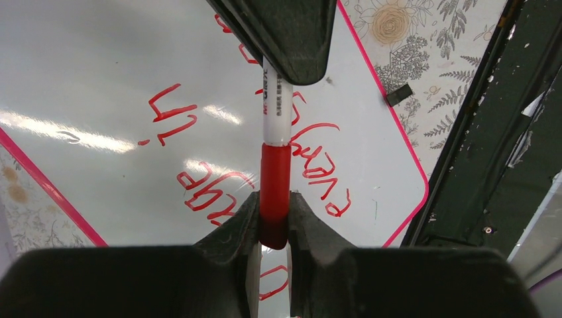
does the spot at pixel column 295, row 90 exceed 0.1 m in distance from the camera
(Y/N)
Y
does the spot at pixel column 382, row 112 exceed 0.5 m in distance from the camera
(Y/N)
N
does the spot at pixel column 260, row 89 exceed 0.1 m in distance from the camera
(Y/N)
Y
does the spot at pixel column 63, row 168 exceed 0.27 m in distance from the camera
(Y/N)
N
does the spot at pixel column 399, row 211 exceed 0.2 m in distance from the camera
(Y/N)
Y
does the spot at pixel column 454, row 217 exceed 0.2 m in distance from the camera
(Y/N)
Y
So is the spot at pixel column 286, row 154 further from the camera than 0.2 m, would you say? (Y/N)
N
